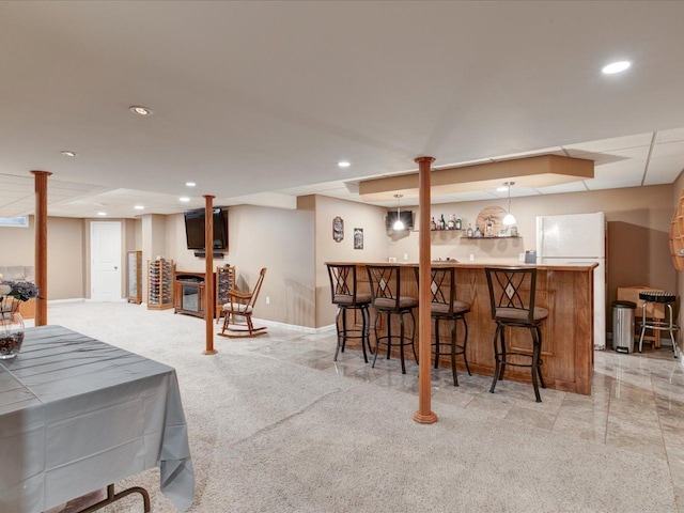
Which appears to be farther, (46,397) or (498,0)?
(46,397)

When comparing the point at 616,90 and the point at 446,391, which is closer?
the point at 616,90

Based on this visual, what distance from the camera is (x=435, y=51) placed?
4.72ft

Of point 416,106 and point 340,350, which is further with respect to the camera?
point 340,350

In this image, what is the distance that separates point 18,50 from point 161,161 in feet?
5.70

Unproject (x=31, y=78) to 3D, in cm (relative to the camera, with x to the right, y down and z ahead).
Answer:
(-138, -79, 164)

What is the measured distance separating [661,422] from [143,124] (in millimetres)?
4314

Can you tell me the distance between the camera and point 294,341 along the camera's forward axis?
5.61 m

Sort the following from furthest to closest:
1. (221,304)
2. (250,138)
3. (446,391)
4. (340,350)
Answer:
(221,304), (340,350), (446,391), (250,138)

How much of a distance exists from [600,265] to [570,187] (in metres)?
1.27

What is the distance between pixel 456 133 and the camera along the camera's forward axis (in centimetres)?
244

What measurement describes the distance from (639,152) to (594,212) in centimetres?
232

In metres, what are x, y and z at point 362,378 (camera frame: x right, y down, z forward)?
(0.22, 1.30, 3.92)

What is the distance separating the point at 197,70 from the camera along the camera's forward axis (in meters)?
1.57

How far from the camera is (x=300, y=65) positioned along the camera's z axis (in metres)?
1.54

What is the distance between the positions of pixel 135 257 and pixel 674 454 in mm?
10312

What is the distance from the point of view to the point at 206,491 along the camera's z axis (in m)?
2.09

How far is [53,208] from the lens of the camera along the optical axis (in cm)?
745

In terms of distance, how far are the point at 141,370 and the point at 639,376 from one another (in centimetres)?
477

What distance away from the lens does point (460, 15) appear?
1209mm

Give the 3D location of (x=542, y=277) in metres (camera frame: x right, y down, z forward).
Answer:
(2.02, 0.21, 3.73)

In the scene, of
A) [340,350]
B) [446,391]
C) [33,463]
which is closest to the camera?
[33,463]

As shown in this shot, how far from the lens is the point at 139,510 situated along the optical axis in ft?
6.45
